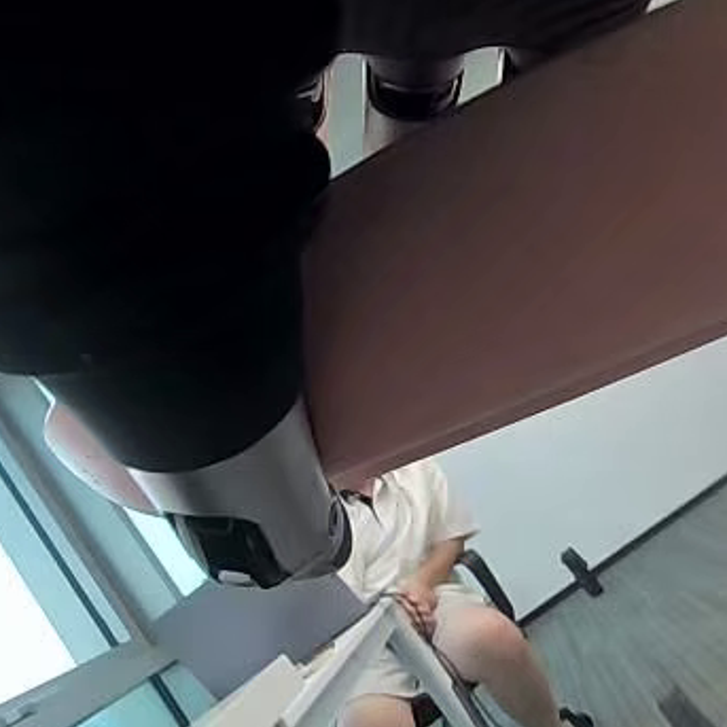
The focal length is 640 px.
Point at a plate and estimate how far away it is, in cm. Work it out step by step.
Location: (651, 208)
Edge pixels: (594, 45), (721, 336)
Apparent span = √((721 - 594)² + (336 - 45)²) = 318 px
True span ≈ 4.3 cm
Depth = focal length · true span / apparent span = 640 · 4.3 / 318 = 8.7 cm
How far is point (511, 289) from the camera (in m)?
0.085
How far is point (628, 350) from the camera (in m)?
0.091
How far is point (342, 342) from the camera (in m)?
0.087
